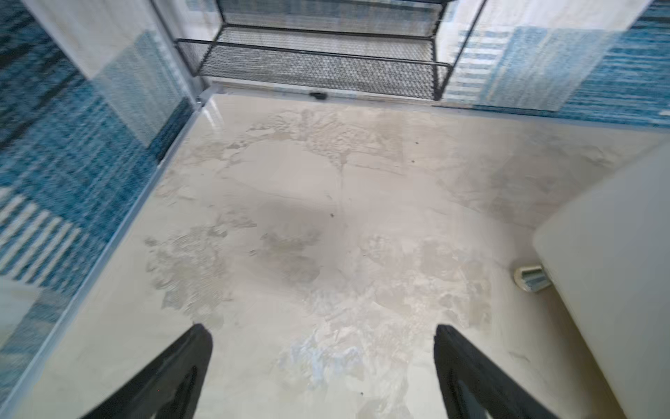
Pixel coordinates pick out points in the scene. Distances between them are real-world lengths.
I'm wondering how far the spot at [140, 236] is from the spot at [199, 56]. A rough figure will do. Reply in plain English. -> The direct distance between the spot at [199, 56] and the spot at [140, 236] works out to 0.30 metres.
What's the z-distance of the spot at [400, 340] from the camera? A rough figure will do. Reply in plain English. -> The spot at [400, 340] appears at a camera distance of 0.22 metres.
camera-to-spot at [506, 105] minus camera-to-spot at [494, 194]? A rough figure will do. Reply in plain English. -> Taking the spot at [494, 194] as the reference, the spot at [506, 105] is farther away by 0.09 metres.
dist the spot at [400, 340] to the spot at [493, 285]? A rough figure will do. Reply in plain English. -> In the real scene, the spot at [400, 340] and the spot at [493, 285] are separated by 0.11 metres, point to point.
